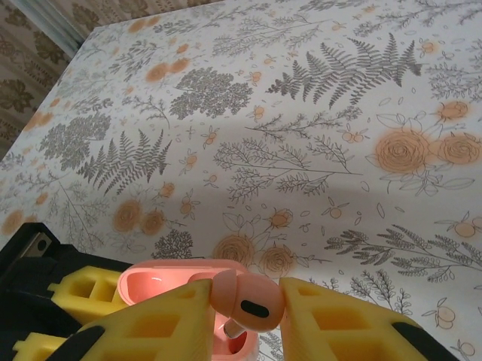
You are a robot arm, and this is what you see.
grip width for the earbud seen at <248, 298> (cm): 1.9
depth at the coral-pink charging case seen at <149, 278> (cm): 12.9
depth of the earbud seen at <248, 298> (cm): 8.0
